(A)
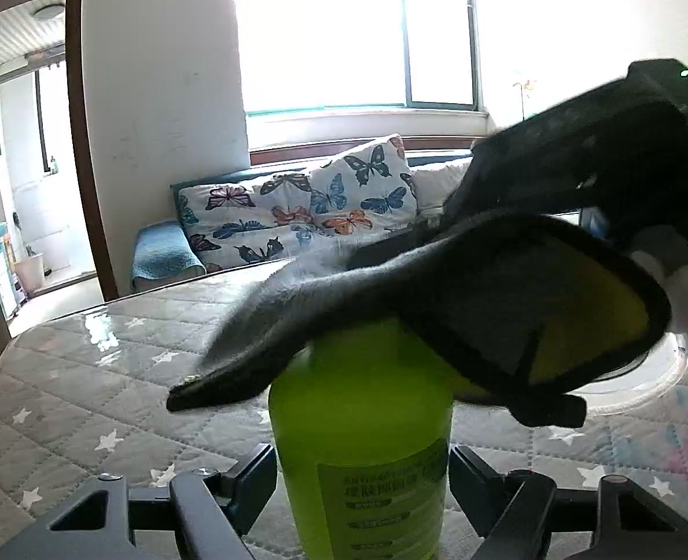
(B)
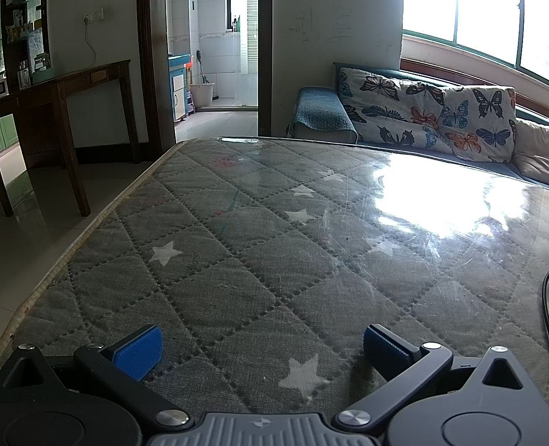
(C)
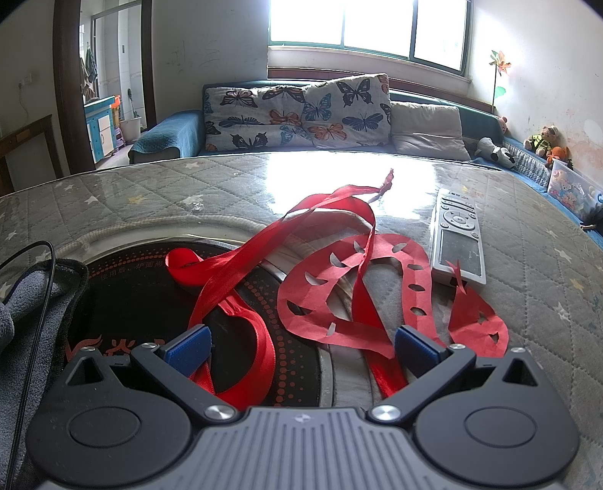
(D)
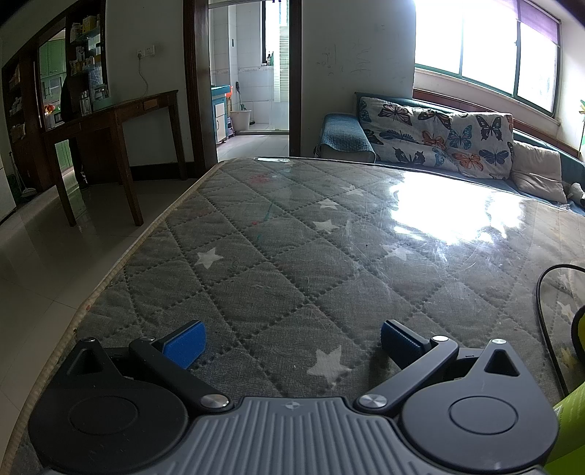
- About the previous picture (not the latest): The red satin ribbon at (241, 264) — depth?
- approximately 0.18 m
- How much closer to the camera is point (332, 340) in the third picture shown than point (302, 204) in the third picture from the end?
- 0.08 m
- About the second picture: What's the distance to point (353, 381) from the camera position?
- approximately 0.11 m
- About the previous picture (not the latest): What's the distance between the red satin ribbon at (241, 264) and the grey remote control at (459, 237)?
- approximately 0.21 m
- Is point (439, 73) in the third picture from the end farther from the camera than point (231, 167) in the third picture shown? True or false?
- true
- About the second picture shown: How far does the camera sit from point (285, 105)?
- approximately 1.21 m
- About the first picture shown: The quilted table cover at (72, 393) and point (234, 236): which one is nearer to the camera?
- the quilted table cover at (72, 393)
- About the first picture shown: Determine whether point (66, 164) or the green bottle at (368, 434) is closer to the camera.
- the green bottle at (368, 434)
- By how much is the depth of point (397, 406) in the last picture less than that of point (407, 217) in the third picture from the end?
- 0.17 m
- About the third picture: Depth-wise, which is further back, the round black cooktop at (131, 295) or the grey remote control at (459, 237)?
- the grey remote control
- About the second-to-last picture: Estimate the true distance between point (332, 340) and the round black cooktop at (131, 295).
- approximately 0.16 m
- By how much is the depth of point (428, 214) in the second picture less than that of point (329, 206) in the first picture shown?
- 1.48 m
